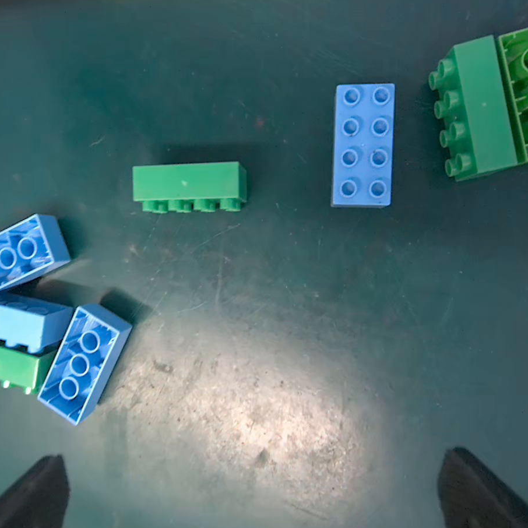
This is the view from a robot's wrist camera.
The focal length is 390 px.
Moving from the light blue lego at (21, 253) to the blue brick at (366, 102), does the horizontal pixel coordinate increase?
Yes
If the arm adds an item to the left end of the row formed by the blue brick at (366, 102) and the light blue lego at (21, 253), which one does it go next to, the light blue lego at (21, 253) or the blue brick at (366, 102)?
The light blue lego
